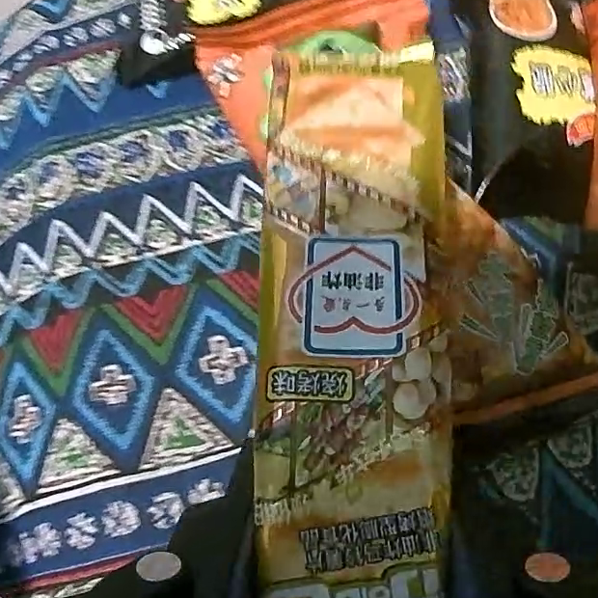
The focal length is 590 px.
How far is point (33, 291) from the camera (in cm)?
18.9
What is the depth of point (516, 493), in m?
0.17
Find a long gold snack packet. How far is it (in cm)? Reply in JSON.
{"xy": [342, 229], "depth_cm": 11.0}
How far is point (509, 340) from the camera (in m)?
0.16
